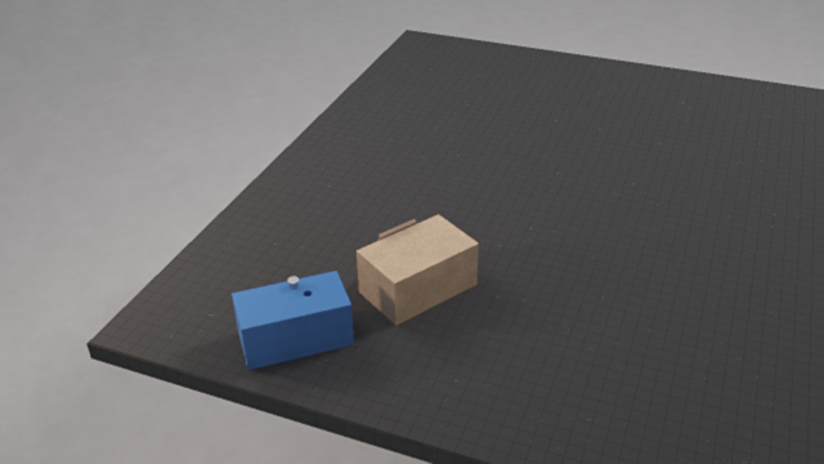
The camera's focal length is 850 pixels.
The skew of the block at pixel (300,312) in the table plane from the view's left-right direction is 19 degrees.
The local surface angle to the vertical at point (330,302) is 88 degrees.
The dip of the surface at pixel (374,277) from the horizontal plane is 90 degrees.
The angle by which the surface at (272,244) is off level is 0 degrees.
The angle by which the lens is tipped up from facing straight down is 54 degrees.
